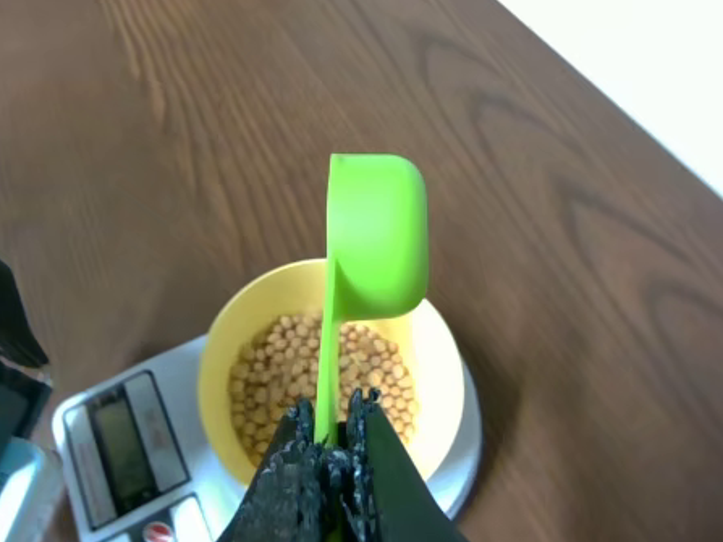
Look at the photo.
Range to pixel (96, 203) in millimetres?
Approx. 370 mm
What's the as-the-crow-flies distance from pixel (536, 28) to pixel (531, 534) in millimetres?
Approx. 433 mm
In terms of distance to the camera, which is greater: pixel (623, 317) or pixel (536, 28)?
Pixel (536, 28)
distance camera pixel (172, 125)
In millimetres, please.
Approx. 412 mm
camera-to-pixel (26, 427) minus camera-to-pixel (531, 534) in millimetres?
Approx. -151 mm
